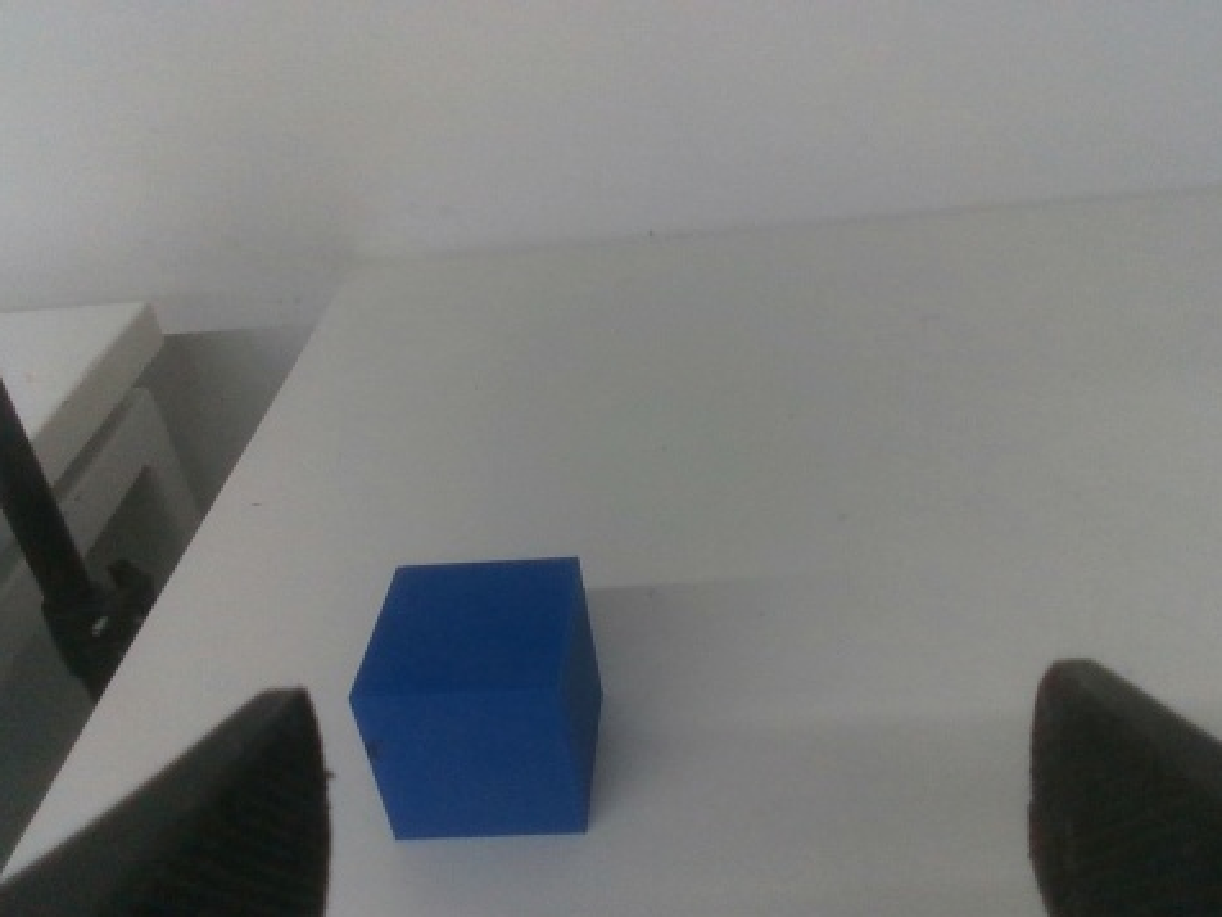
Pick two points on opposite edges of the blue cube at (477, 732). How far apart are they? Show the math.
Actual size ≈ 6.5 cm
Endpoints: (471, 564), (481, 836)
Apparent size = √((481 − 471)² + (836 − 564)²) = 272 px
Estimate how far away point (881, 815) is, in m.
0.279
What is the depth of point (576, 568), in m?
0.285
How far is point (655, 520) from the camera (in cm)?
39.2
